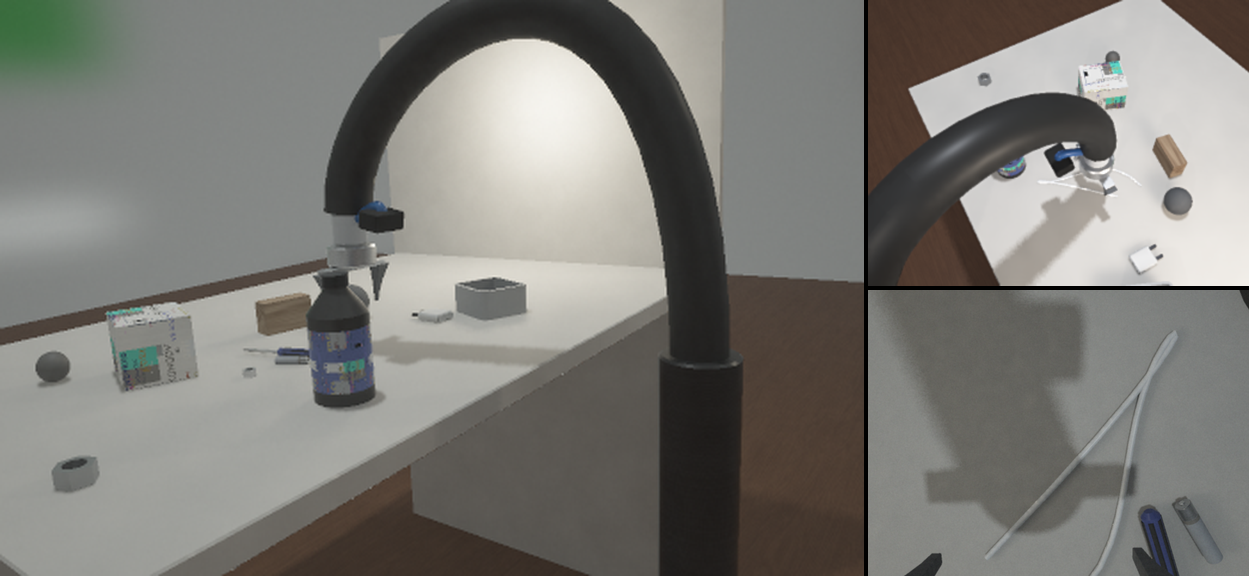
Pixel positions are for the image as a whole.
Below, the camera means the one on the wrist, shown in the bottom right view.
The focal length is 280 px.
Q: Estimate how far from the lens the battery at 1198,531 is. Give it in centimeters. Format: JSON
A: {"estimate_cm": 17.0}
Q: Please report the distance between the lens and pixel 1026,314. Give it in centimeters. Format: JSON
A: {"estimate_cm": 15.7}
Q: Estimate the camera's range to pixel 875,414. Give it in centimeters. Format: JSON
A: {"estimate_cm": 16.4}
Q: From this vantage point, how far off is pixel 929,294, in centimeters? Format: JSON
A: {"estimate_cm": 15.4}
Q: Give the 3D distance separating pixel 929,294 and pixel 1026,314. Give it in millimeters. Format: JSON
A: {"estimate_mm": 54}
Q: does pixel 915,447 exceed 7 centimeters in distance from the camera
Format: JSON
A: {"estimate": true}
